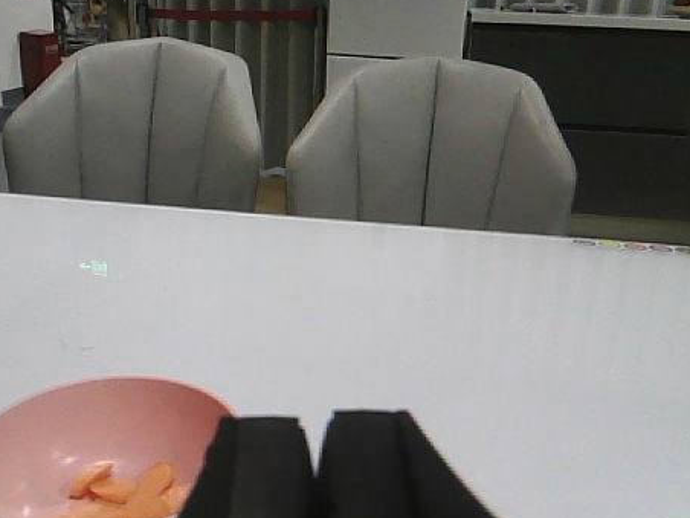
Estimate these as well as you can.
How far is pixel (524,456) from pixel (141,66) (cm)?
117.5

How far is pixel (583,254) from pixel (245,182) (cm)?
64.1

How far is pixel (379,268) from pixel (681,280) (cm)?
30.9

Is it the case that pixel (681,280) is closer to the camera than pixel (245,182)? Yes or no?
Yes

